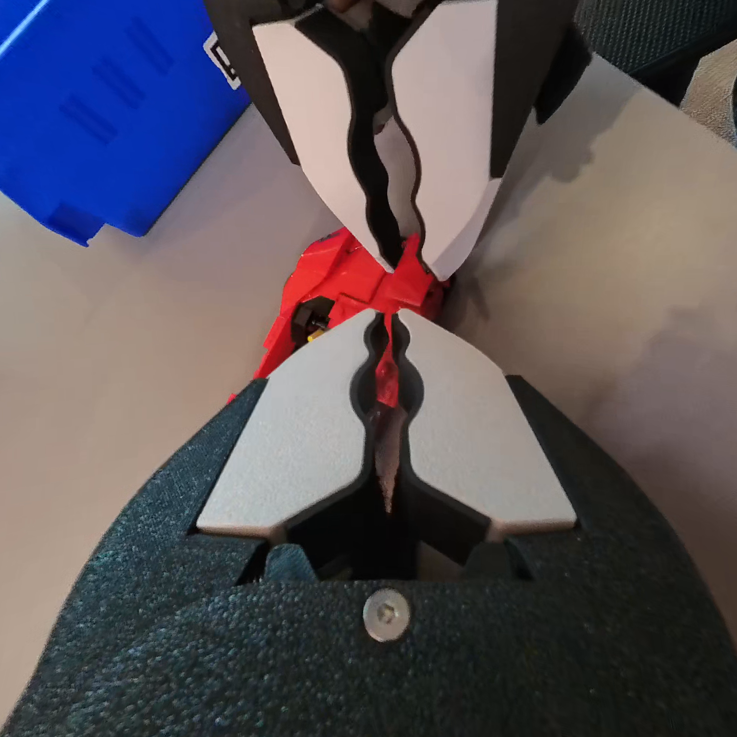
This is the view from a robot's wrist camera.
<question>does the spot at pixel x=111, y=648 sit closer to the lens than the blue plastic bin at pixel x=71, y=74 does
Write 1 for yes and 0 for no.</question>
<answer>1</answer>
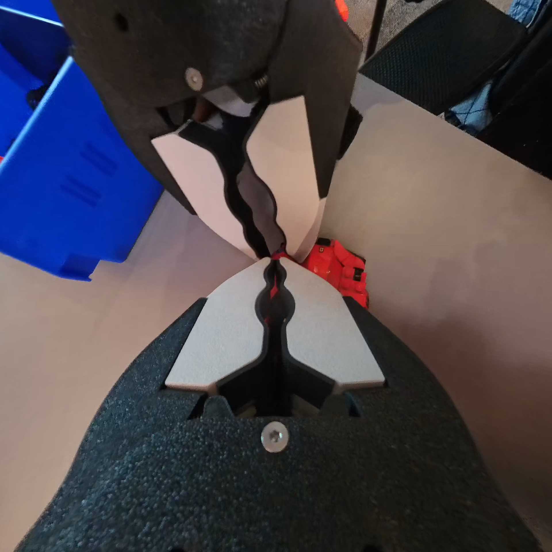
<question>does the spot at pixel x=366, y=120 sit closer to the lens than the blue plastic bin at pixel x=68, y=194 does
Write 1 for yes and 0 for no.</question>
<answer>0</answer>
